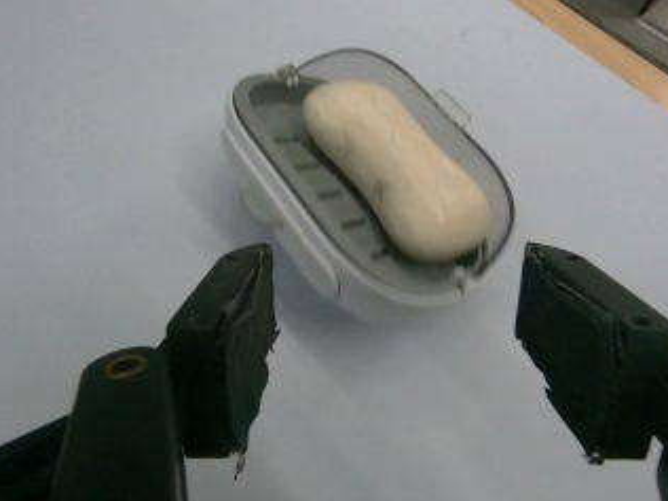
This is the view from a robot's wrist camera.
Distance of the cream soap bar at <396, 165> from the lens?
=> The depth is 6.5 inches.
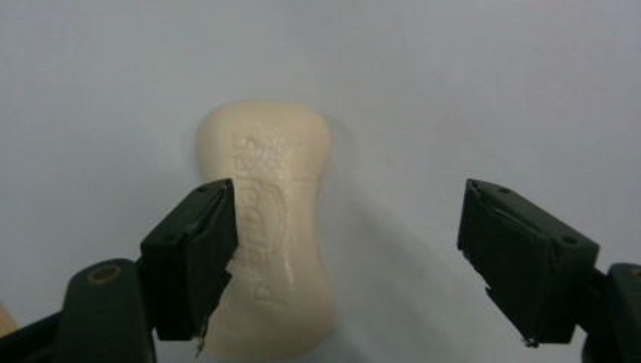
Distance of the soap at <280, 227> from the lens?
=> The depth is 4.7 inches.
